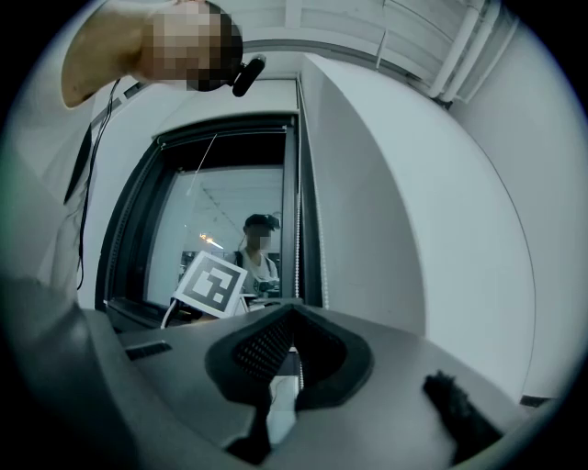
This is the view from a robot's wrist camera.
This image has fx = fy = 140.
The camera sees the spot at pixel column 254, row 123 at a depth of 47 cm.
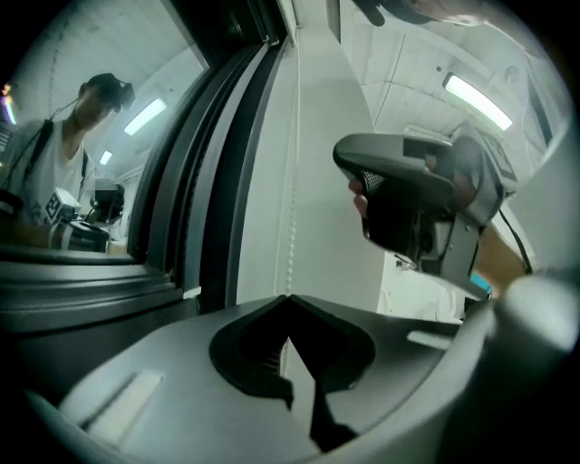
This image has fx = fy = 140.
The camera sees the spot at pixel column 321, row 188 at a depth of 21 cm.
